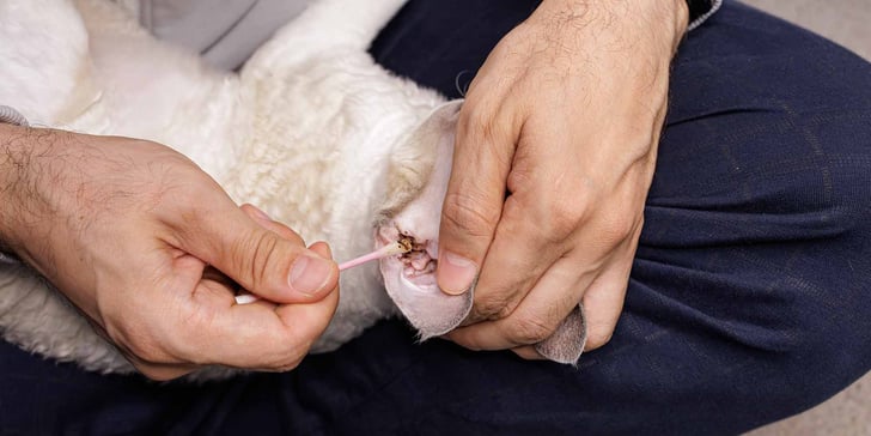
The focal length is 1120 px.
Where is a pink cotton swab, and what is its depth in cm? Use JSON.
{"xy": [351, 264], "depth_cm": 41.3}
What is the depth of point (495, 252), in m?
0.423
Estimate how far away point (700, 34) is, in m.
0.531
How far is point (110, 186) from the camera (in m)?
0.422
